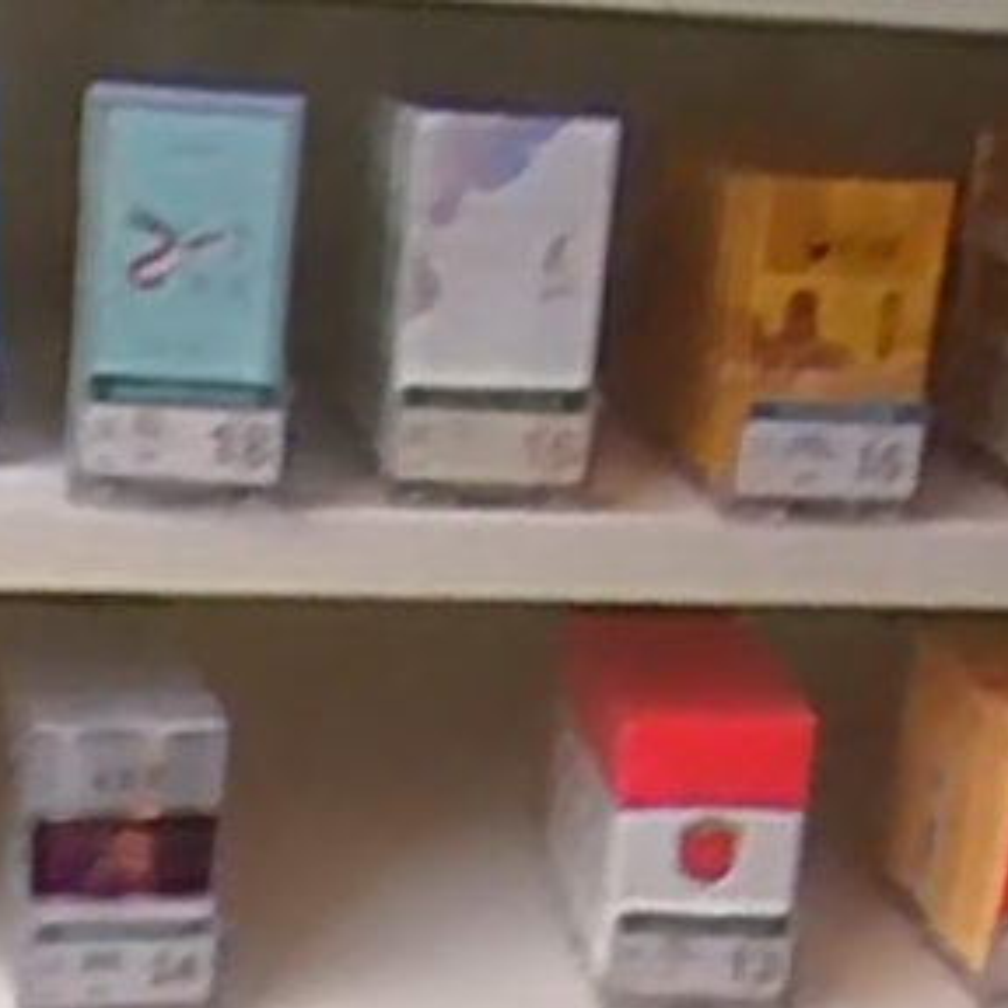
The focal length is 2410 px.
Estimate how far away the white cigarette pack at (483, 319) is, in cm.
67.1
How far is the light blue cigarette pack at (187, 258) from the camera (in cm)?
64.7
